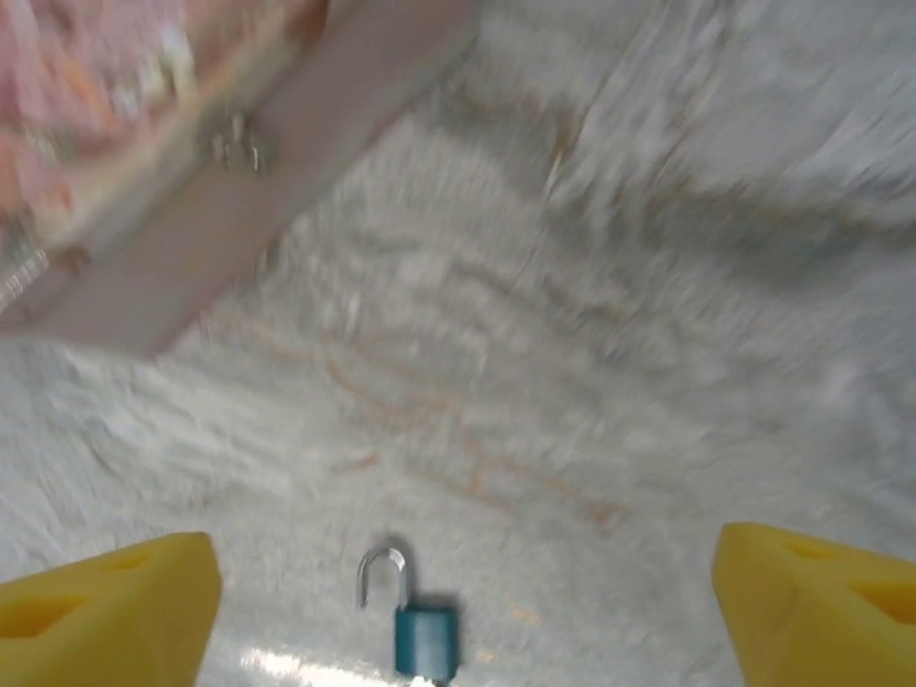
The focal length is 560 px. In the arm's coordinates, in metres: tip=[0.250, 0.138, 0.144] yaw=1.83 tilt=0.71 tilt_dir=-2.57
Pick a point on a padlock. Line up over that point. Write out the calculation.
Padlock: at (425, 639)
Spot straight below the gripper: (551, 508)
Offset right in the image ≈ -0.049 m
Offset up in the image ≈ -0.048 m
Image right, in the arm's axes = (cos(yaw), sin(yaw)) = (cos(1.83), sin(1.83)) = (-0.256, 0.967)
Image up, in the arm's axes = (-sin(yaw), cos(yaw)) = (-0.967, -0.256)
Move = offset right · image right + offset up · image up = -0.049 · (-0.256, 0.967) + (-0.048) · (-0.967, -0.256) = (0.059, -0.035) m
Goal = tip + move = (0.250, 0.138) + (0.059, -0.035) = (0.309, 0.103) m
Distance to move = √(0.059² + (-0.035)²) = 0.069 m
Lined up already (within 0.02 m)? 0.069 ≥ 0.02, so no
